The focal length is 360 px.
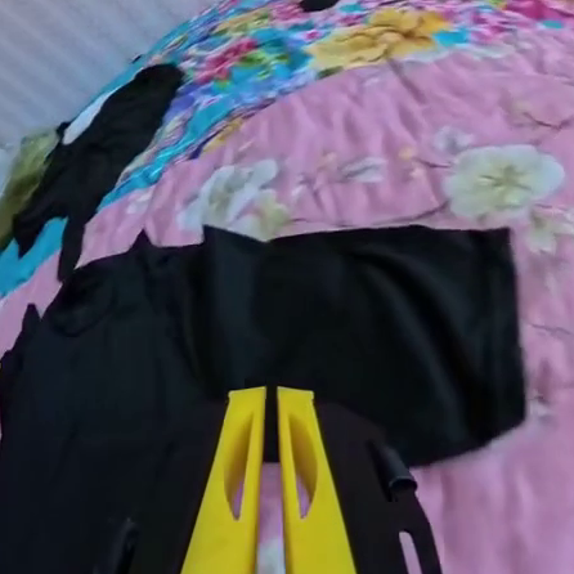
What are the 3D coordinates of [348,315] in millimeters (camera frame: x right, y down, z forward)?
(45, 20, 268)

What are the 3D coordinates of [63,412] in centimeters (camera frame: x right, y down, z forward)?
(-28.7, 14.4, 38.6)

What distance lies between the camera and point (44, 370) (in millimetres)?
442

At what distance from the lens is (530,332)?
0.681ft

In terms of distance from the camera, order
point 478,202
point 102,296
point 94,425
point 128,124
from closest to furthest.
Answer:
point 478,202 → point 94,425 → point 102,296 → point 128,124

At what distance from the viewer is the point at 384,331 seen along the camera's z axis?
0.25 metres

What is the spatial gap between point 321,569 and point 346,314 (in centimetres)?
22.2

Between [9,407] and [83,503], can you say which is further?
[9,407]

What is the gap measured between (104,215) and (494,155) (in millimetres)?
587

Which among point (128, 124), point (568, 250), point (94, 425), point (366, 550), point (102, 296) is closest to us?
point (366, 550)

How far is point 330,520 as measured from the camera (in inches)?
2.52

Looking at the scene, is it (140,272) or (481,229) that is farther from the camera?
(140,272)

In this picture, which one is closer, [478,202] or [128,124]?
[478,202]

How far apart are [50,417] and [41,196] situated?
2.365 feet

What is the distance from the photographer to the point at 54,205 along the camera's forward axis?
802 mm

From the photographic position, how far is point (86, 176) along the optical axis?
0.73m

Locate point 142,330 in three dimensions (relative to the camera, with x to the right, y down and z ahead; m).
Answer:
(-0.159, 0.042, 0.378)

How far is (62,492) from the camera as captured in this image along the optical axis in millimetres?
326

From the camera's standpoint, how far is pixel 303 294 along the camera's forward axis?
0.30 m

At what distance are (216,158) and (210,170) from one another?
0.123ft

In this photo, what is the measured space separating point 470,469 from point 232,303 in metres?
0.22

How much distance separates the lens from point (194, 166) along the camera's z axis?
540 mm

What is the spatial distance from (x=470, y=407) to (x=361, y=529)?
168 millimetres
